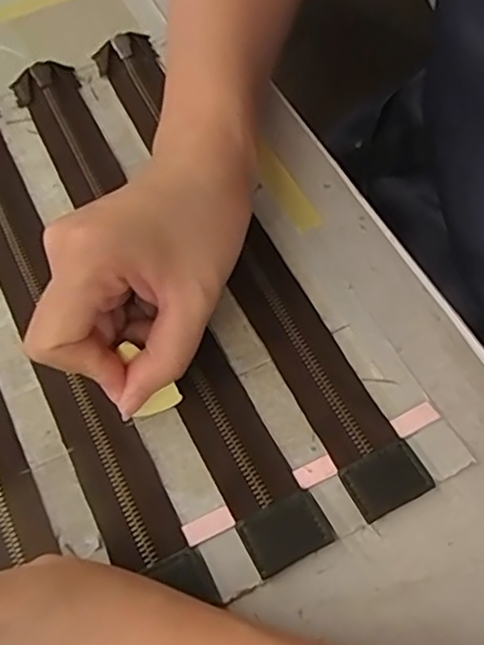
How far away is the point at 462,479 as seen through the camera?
25.3 cm

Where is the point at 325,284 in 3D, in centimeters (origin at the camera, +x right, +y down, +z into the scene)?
(4.4, -1.6, 31.2)

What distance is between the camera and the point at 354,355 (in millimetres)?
290

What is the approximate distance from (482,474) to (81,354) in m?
0.179

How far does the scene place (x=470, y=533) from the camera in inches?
9.50

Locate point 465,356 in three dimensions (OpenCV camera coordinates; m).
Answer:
(0.109, 0.019, 0.286)

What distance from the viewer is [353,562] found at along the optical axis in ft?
0.786

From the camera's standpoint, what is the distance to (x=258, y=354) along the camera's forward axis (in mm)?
294

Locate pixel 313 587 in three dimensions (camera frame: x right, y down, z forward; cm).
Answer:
(3.0, 11.3, 23.5)

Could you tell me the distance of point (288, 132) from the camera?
13.95 inches

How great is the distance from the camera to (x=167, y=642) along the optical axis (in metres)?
0.186

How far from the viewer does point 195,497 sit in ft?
0.845

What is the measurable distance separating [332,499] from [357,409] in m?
0.044

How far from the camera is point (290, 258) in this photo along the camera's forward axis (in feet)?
1.058

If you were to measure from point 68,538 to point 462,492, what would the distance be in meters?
0.173
